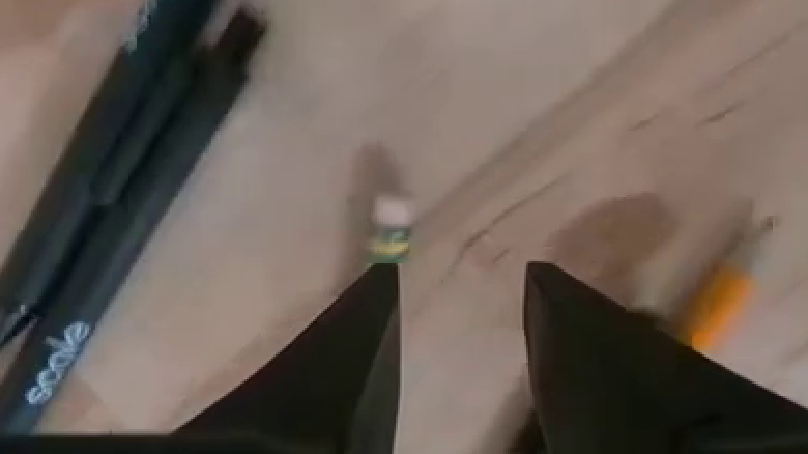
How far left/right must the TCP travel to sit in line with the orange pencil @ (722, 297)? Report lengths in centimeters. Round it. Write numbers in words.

right: five centimetres

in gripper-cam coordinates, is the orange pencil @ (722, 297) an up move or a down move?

down

